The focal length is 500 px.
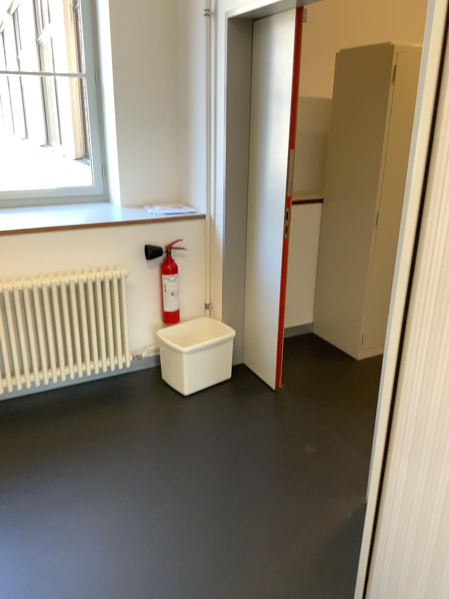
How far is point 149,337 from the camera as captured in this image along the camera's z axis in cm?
303

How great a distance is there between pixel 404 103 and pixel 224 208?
1.14 m

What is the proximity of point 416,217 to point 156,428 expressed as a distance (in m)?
1.87

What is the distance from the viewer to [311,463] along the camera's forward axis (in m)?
2.32

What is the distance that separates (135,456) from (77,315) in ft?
2.79

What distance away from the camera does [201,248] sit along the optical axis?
10.3 ft

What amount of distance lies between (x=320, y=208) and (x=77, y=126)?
1.73 meters

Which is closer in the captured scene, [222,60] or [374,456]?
[374,456]

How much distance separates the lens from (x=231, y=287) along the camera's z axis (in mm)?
3023

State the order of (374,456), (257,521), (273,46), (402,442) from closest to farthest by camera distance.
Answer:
(402,442)
(374,456)
(257,521)
(273,46)

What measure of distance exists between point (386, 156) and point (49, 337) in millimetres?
2148

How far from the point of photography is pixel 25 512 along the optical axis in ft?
6.63

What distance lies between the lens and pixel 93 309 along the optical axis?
2787 mm

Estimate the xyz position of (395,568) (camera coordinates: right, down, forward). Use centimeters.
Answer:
(45, 73, 132)

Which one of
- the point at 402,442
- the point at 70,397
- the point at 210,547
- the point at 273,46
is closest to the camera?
the point at 402,442

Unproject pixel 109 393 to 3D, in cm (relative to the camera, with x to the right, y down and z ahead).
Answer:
(-66, 58, 291)

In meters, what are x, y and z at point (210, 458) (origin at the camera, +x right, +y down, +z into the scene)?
(-0.06, 0.78, 2.35)

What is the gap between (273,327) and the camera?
2.91m

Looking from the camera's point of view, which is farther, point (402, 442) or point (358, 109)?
point (358, 109)

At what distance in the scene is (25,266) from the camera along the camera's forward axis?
2678 mm

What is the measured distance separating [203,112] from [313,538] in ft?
7.54

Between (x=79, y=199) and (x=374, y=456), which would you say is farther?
(x=79, y=199)

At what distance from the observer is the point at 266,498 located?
2.11 metres
